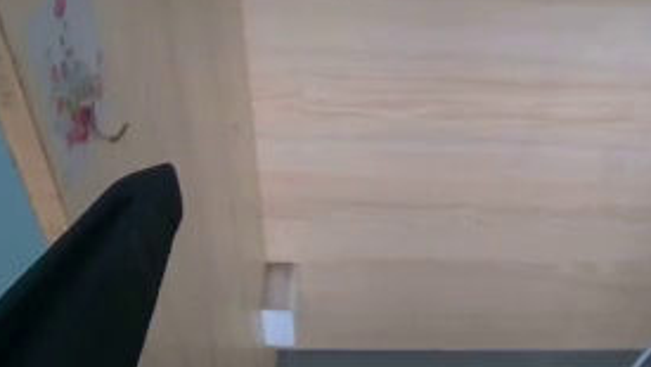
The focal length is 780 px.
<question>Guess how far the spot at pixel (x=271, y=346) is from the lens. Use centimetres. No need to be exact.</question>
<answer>110 cm</answer>
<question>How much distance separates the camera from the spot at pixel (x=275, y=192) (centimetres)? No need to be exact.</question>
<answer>96 cm</answer>
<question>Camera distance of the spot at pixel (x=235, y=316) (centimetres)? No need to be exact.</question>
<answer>80 cm</answer>
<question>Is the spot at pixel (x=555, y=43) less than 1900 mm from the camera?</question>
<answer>yes</answer>
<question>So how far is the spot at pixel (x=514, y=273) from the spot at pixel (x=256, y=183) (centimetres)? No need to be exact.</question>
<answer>39 cm</answer>
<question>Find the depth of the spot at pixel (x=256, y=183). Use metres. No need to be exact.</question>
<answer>0.92 m</answer>
